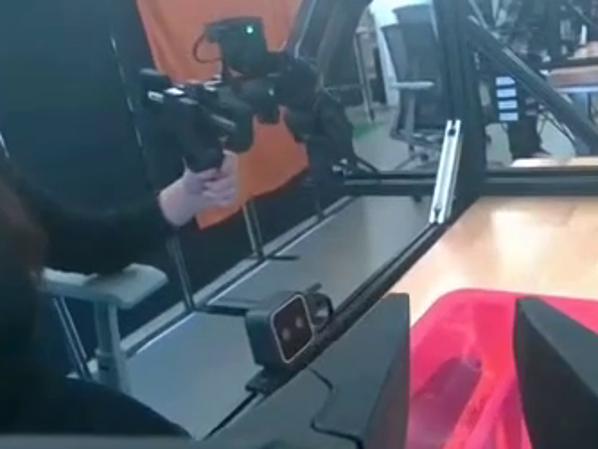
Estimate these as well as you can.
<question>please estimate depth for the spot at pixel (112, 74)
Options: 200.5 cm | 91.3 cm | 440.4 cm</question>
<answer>200.5 cm</answer>
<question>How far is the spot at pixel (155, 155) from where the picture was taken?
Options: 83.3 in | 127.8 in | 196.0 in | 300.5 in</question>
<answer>83.3 in</answer>
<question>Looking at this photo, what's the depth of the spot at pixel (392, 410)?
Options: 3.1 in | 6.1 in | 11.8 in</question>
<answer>3.1 in</answer>
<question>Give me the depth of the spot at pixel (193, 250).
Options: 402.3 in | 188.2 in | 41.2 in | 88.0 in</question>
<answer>88.0 in</answer>
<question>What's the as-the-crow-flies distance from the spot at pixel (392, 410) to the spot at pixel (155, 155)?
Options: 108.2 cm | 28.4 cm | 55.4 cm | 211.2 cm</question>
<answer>211.2 cm</answer>
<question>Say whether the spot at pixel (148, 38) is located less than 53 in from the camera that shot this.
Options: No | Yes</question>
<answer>No</answer>
